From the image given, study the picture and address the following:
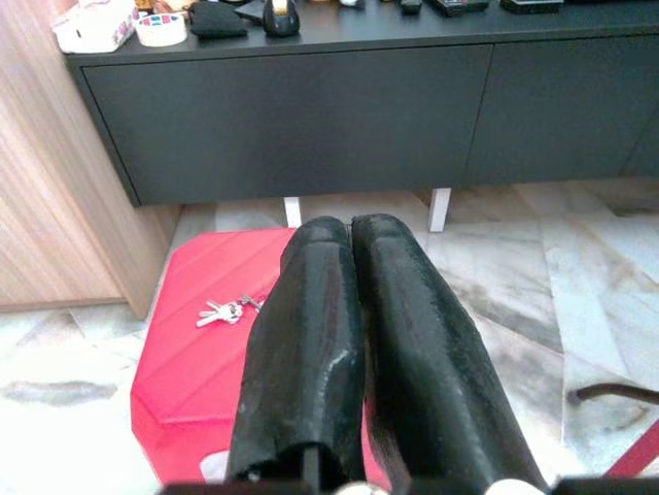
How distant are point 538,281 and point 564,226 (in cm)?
25.1

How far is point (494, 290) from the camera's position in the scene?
104.0cm

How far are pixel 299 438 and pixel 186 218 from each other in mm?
1299

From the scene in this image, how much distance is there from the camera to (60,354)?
94.4cm

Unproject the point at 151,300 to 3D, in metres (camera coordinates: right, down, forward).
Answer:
(-0.444, 0.143, 1.042)

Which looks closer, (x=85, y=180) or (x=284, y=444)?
(x=284, y=444)

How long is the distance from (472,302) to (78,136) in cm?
92.6

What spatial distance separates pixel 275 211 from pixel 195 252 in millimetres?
773

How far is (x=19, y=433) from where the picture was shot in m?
0.822

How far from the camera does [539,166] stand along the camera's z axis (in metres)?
0.960

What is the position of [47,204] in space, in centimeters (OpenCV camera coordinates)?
(-51.2, -7.1, 75.3)

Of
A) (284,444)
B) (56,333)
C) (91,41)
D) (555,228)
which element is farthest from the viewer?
(555,228)

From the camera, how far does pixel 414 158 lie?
36.69 inches

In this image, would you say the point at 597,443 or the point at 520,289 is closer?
the point at 597,443

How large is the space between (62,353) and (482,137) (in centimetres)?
106.5

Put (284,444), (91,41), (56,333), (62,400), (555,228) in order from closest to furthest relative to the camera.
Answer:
(284,444)
(91,41)
(62,400)
(56,333)
(555,228)

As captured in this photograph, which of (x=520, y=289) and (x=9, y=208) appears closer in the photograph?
(x=9, y=208)

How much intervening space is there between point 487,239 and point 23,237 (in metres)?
1.112

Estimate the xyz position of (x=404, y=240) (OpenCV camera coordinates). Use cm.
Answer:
(1.4, -0.1, 7.9)

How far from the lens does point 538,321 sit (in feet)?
3.172

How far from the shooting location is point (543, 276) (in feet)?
3.493

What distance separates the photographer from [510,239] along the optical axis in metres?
1.170

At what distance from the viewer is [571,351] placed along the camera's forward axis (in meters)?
0.906
